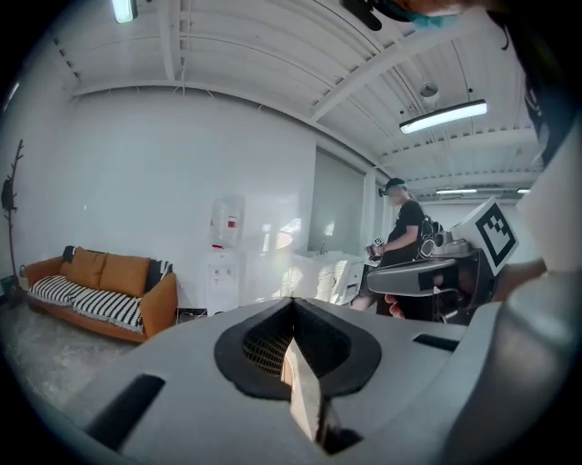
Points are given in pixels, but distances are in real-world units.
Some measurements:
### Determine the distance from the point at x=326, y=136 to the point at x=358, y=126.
About 1.9 feet.

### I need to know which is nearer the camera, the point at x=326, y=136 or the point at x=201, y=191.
The point at x=201, y=191.

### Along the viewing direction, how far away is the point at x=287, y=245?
About 5.9 feet.

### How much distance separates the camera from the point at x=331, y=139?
About 7.0 feet.

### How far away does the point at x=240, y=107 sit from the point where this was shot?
About 4.5 feet.

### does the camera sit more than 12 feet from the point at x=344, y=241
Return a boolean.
False

